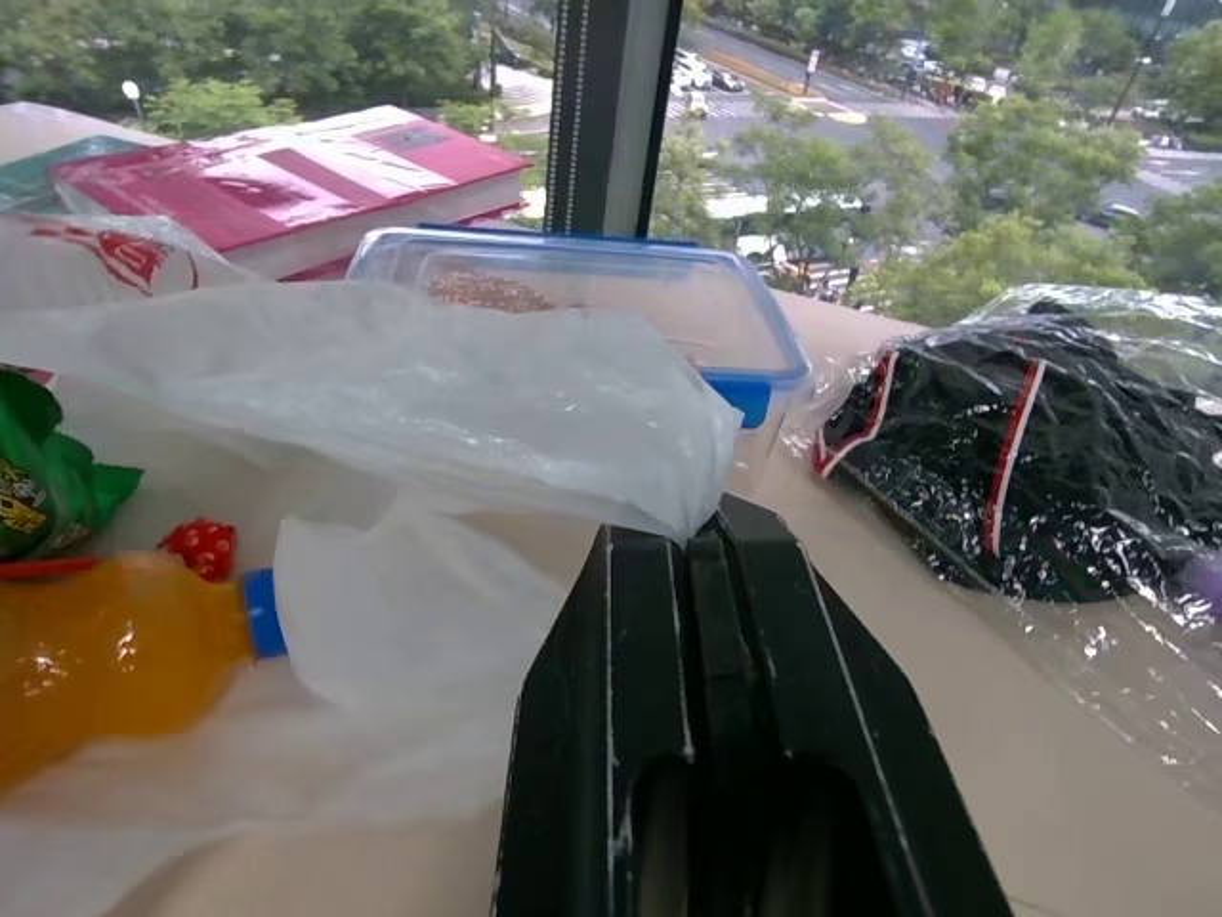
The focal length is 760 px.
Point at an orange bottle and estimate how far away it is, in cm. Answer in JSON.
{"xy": [125, 648], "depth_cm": 20.2}
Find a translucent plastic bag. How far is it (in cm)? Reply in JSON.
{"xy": [1037, 438], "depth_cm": 29.3}
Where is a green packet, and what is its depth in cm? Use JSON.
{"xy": [62, 497], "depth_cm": 22.8}
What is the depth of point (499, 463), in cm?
9.8
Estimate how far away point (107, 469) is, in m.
0.261
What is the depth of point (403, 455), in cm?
10.3
